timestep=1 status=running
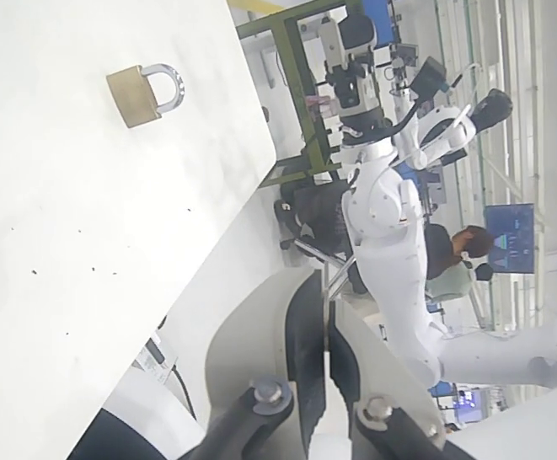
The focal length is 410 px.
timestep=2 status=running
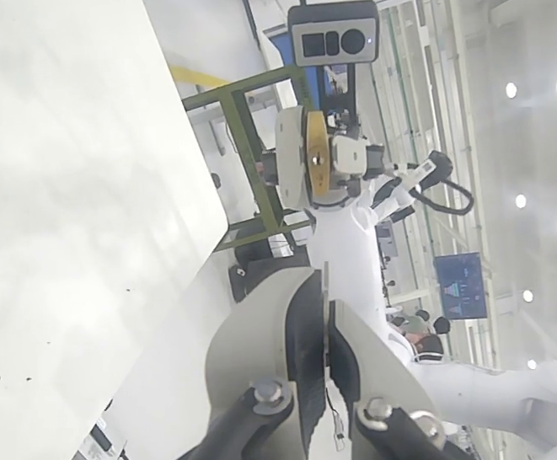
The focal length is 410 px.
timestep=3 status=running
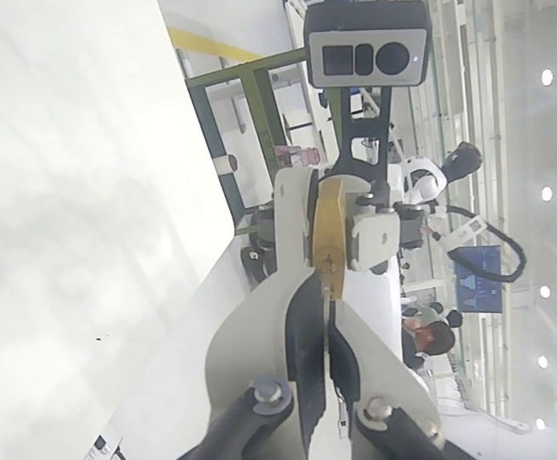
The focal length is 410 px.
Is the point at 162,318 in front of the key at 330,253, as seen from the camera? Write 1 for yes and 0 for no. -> 0
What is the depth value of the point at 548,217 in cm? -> 454.0
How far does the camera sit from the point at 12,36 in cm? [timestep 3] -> 33.8
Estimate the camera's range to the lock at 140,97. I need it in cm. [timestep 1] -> 39.3
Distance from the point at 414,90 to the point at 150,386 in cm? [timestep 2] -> 490.1
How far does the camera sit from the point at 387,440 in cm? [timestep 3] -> 7.8
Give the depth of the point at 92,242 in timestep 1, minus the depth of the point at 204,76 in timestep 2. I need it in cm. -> -300.0
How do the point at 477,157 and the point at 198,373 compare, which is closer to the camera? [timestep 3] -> point at 198,373
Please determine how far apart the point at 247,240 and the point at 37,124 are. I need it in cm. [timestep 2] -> 167.4
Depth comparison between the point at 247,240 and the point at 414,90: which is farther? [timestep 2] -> point at 414,90
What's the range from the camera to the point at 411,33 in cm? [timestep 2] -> 502.2
